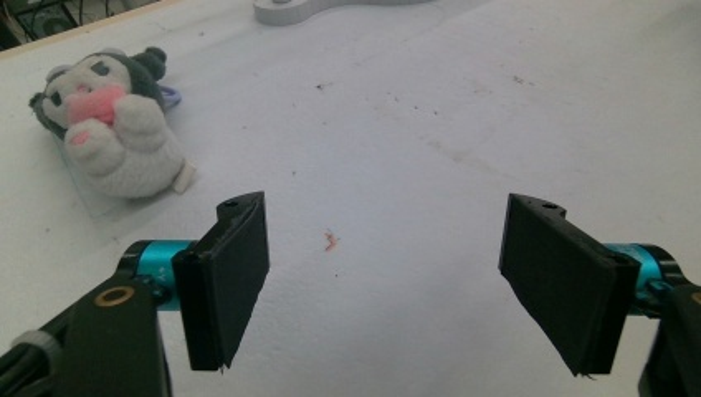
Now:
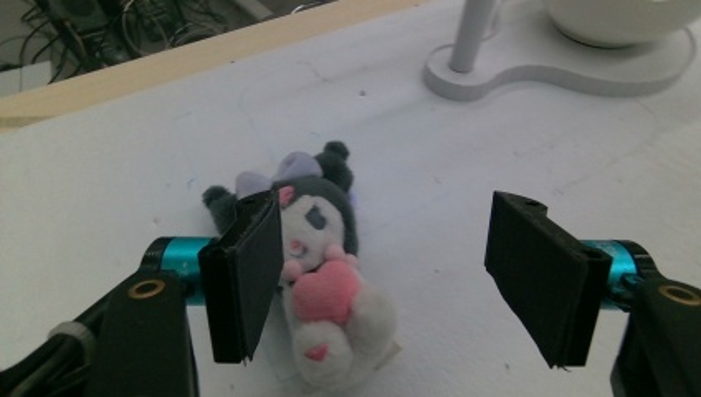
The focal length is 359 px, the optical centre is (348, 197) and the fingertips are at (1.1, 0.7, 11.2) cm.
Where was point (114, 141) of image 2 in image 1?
out of view
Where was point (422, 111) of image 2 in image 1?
[250, 36]
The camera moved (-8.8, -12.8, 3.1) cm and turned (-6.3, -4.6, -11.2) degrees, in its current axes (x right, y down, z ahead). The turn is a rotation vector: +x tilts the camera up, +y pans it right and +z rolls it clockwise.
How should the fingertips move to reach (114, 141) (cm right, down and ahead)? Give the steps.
Same point in image 1: out of view, so can't triangulate
Depth ≈ 26.6 cm
Right of the camera ≈ -17.5 cm
Down from the camera ≈ -4.2 cm
Offset = (right, down, depth) - fingertips = (-17.5, -4.2, 26.6) - (1.1, 0.7, 11.2) = (-18.6, -4.9, 15.4) cm
Between the fingers? no
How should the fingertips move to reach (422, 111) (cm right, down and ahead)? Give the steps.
Same point in image 1: (250, 36)
Lens distortion: small
Corrected for the turn = (250, 36) rotated by (6.3, 4.6, 11.2) degrees = (314, -25)
Disparity in y = -25 - 111 = -136 px
Pixels from centre = -25 - 197 = -222 px
Depth = (focal length * move down - pixels from centre * move ahead) / disparity = (359 * (-12.8) - (-222) * 3.1) / (-136) = (-4595.2 - (-688.2)) / (-136) = -3907 / (-136) = 28.7 cm
Right of the camera = (x - centre x) * depth / focal length = (422 - 348) * 28.7 / 359 = 5.9 cm
Down from the camera = (y - centre y) * depth / focal length = (111 - 197) * 28.7 / 359 = -6.9 cm
Offset = (right, down, depth) - fingertips = (5.9, -6.9, 28.7) - (1.1, 0.7, 11.2) = (4.8, -7.6, 17.5) cm
Between the fingers? no
